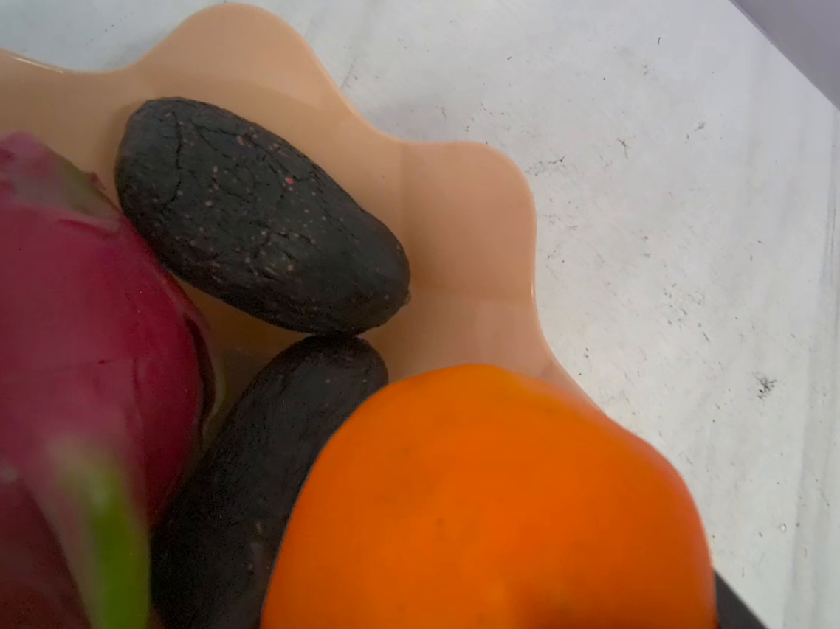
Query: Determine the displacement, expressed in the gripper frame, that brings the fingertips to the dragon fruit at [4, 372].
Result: left: 91 millimeters, up: 34 millimeters, forward: 14 millimeters
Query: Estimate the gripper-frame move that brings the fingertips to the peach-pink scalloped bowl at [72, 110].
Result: left: 126 millimeters, up: 67 millimeters, forward: 93 millimeters
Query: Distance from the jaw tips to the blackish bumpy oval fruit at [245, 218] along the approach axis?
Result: approximately 71 millimeters
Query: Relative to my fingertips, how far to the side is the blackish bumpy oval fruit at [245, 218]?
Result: left: 70 millimeters
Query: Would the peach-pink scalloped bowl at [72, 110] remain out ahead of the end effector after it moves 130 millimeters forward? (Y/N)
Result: N
